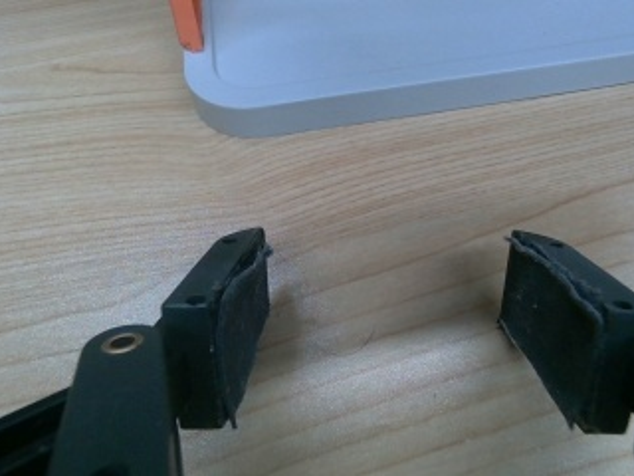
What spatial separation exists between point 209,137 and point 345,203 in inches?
1.98

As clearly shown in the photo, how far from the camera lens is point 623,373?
0.063 m

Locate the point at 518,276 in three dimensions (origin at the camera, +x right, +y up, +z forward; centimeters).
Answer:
(4.0, -0.8, 8.4)

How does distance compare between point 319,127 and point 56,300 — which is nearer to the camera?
point 56,300

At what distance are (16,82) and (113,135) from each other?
0.048 m

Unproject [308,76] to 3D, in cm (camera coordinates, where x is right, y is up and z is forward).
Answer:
(-0.3, 5.2, 14.0)

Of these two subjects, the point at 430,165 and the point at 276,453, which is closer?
the point at 276,453

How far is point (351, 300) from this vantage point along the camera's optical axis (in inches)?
4.31

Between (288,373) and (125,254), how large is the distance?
0.183ft

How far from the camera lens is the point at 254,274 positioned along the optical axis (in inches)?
3.34

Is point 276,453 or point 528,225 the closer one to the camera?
point 276,453

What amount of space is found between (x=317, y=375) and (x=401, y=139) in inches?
3.02

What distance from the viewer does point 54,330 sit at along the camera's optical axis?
110 mm

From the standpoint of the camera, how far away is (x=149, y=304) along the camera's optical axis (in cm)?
11.2

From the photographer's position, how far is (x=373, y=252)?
116mm

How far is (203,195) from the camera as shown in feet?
0.421

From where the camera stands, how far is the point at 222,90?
13.4 cm
